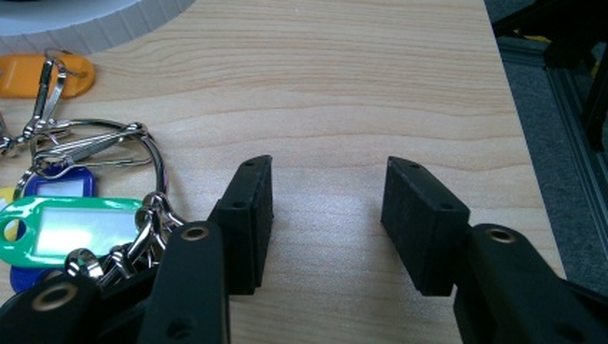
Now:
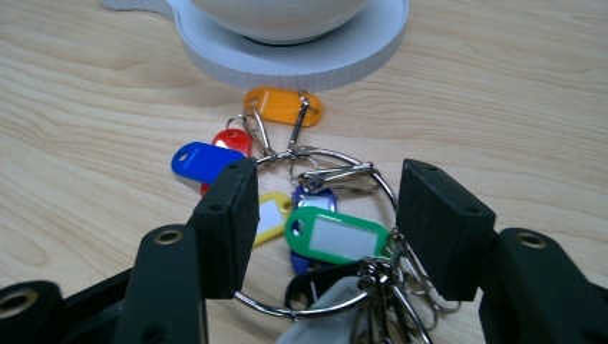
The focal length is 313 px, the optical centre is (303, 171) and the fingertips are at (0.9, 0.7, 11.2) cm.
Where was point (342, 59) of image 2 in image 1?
[113, 5]
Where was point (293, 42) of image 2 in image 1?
out of view
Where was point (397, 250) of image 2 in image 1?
[151, 228]
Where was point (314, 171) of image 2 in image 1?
[55, 149]
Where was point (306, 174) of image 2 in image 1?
[39, 156]
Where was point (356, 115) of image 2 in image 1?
[142, 72]
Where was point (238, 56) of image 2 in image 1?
out of view
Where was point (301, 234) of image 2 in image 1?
[23, 237]
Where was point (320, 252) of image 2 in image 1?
[53, 256]
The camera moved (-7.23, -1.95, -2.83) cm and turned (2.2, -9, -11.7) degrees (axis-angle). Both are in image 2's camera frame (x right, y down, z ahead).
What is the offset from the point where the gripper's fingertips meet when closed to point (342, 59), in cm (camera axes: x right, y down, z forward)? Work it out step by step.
Match in image 1: (113, 5)
Lens distortion: small
Without the rotation = (113, 5) rotated by (-2.2, 9, 11.7) degrees = (210, 4)
Parallax in x = 210 - 342 = -132 px
Pixels from centre = 210 - 303 = -93 px
Depth = (focal length * move right - pixels from centre * move ahead) / parallax = (313 * (-7.23) - (-93) * (-2.83)) / (-132) = (-2262.99 - 263.19) / (-132) = -2526.18 / (-132) = 19.1 cm
Right of the camera = (x - centre x) * depth / focal length = (342 - 303) * 19.1 / 313 = 2.4 cm
Down from the camera = (y - centre y) * depth / focal length = (59 - 171) * 19.1 / 313 = -6.8 cm
From the fingertips = (right, down, depth) - fingertips = (2.4, -6.8, 19.1) - (0.9, 0.7, 11.2) = (1.5, -7.5, 7.9) cm
Between the fingers? no
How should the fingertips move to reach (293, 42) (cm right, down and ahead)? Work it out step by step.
Match in image 1: out of view, so can't triangulate
Depth by eye ~ 19.6 cm
Right of the camera = (x - centre x) * depth / focal length = (293 - 303) * 19.6 / 313 = -0.6 cm
Down from the camera = (y - centre y) * depth / focal length = (42 - 171) * 19.6 / 313 = -8.1 cm
From the fingertips = (right, down, depth) - fingertips = (-0.6, -8.1, 19.6) - (0.9, 0.7, 11.2) = (-1.5, -8.8, 8.4) cm
Between the fingers? no
